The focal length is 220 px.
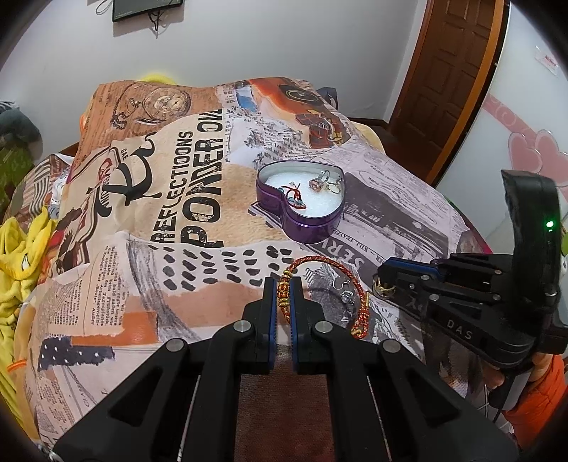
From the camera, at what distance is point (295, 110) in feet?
1.808

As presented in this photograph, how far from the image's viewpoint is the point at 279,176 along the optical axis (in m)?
0.242

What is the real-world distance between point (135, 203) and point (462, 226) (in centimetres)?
45.2

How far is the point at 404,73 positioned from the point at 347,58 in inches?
26.69

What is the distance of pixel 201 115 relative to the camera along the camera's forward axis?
1.040 ft

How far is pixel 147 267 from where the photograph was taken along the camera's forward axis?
0.141m

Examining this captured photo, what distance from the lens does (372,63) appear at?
134.9 cm

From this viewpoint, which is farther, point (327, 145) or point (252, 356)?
point (327, 145)

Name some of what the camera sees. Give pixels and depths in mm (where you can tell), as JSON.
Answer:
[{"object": "printed collage blanket", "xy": [170, 199], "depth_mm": 223}, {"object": "ring", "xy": [385, 288]}, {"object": "purple heart-shaped tin", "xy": [301, 213], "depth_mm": 207}, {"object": "small silver hook earring", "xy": [343, 284], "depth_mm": 183}, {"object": "braided red-and-gold cord bracelet", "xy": [330, 262]}]

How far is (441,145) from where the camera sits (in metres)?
1.397

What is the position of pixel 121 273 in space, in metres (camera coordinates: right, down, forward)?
(-0.120, 0.033, 0.125)

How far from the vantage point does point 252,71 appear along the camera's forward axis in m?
1.132

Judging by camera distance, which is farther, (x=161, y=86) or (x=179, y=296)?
(x=161, y=86)

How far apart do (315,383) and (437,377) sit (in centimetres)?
8.7

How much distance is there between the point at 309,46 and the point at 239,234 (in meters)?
1.553

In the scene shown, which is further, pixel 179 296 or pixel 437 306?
pixel 179 296

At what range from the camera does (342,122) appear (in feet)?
1.564

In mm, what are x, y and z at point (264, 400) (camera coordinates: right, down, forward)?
(-11, 97, 95)
